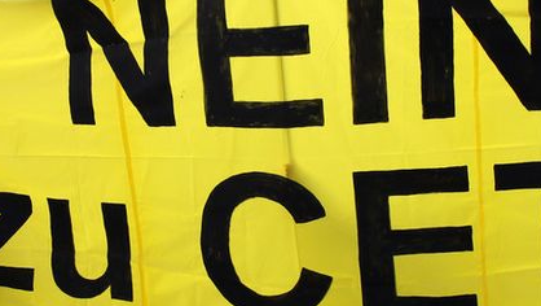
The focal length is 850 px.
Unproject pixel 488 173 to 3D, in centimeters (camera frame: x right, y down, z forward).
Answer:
(91, 8, 364)

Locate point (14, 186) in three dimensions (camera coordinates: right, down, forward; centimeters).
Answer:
(-131, 17, 425)

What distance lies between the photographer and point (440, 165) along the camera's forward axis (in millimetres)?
3681

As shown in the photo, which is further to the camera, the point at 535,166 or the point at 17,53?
the point at 17,53

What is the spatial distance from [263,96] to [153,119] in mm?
556

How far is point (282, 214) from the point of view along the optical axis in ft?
12.5

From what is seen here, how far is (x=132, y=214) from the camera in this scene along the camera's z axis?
4013mm

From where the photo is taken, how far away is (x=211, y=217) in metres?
3.89

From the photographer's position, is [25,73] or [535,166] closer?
[535,166]

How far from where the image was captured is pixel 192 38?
397cm

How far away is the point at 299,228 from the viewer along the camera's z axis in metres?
3.79

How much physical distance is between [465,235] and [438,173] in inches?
11.0

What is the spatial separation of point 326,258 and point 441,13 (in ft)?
3.87

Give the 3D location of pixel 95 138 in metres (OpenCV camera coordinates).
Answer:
(-0.87, -0.07, 4.12)

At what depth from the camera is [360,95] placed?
12.4 ft

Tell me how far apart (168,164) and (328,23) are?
0.98 metres

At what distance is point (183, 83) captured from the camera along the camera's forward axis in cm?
397

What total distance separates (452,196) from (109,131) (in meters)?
1.63

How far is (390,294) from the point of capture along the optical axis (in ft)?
12.2

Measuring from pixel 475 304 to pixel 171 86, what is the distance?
165 centimetres
